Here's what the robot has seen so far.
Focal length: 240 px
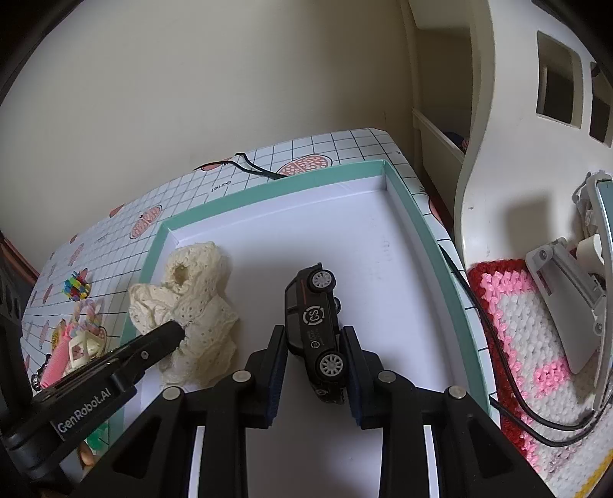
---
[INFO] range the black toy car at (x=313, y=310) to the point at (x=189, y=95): 43.8 centimetres
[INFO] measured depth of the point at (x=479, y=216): 14.8 centimetres
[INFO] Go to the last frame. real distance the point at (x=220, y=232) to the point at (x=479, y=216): 23.2 centimetres
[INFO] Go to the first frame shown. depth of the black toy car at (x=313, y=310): 10.8 centimetres
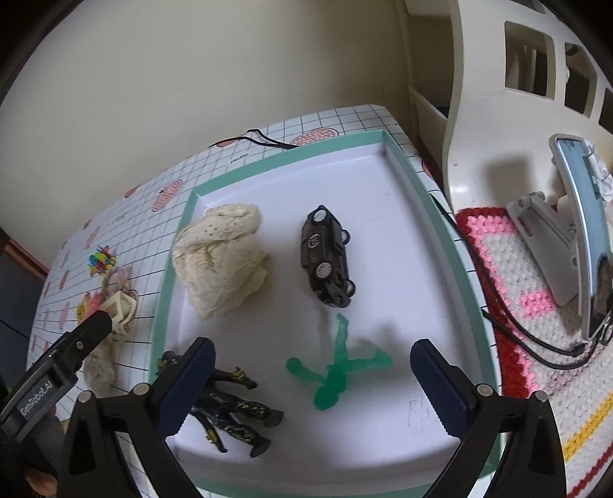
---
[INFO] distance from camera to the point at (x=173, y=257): 17.8 centimetres
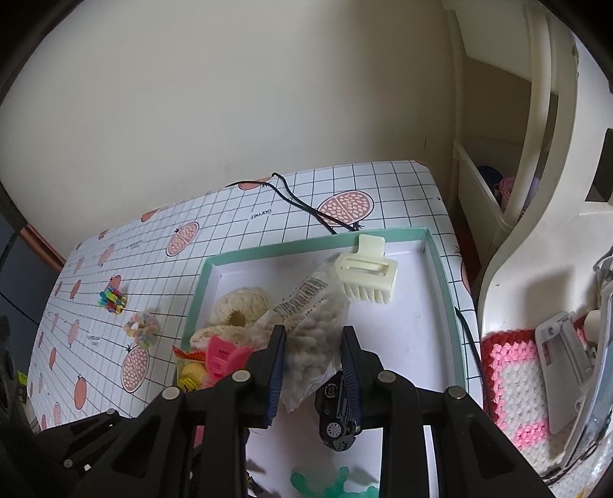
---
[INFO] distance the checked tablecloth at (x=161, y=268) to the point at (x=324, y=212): 26.2 centimetres
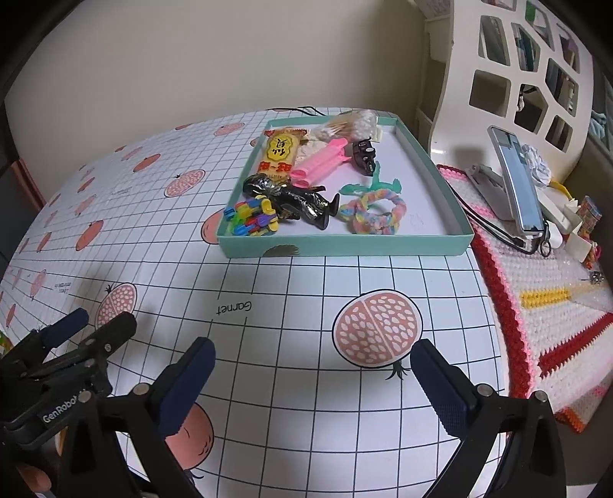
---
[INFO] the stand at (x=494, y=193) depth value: 27.3 centimetres
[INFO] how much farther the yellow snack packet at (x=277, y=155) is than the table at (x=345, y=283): 6.0 centimetres
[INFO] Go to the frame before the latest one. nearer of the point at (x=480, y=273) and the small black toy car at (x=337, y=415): The small black toy car at (x=337, y=415)
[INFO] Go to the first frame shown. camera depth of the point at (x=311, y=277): 11.5 centimetres
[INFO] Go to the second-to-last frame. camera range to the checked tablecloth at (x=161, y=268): 31.5 centimetres
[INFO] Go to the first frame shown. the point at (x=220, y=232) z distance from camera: 21.8 centimetres
